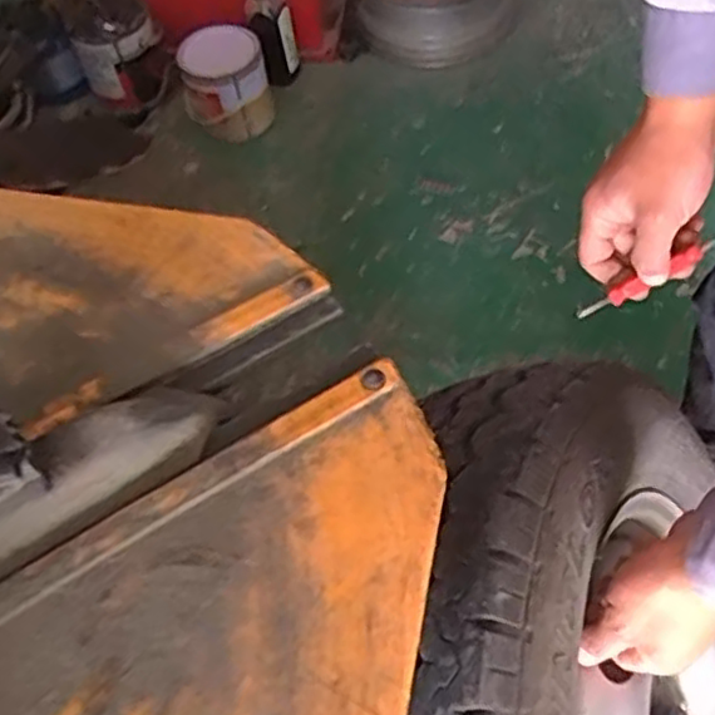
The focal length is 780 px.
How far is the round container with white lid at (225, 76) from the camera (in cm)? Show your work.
Endpoints: (211, 25), (238, 142)
Actual size ~ 22.6 cm
Apparent size = sqrt((238 - 211)**2 + (142 - 25)**2) = 120 px
Distance from the camera = focal length * actual size / apparent size = 780 * 22.6 / 120 = 146.9 cm
